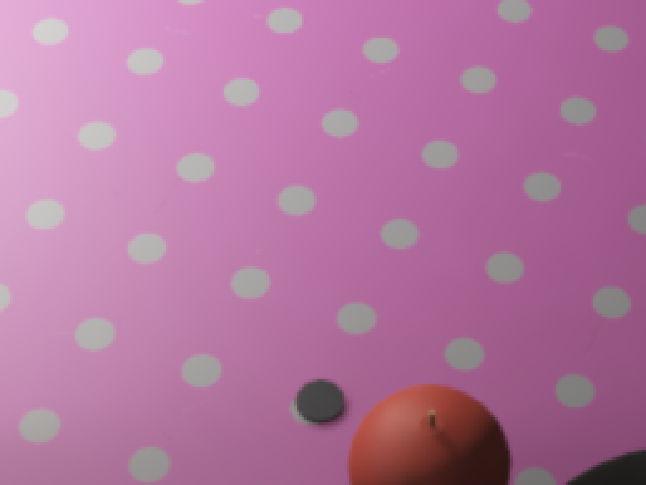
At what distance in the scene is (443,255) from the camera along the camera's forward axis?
993mm

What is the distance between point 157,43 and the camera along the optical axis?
108.0 centimetres

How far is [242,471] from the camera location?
3.027 ft

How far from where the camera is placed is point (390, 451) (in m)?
0.857

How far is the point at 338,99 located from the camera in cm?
105.5
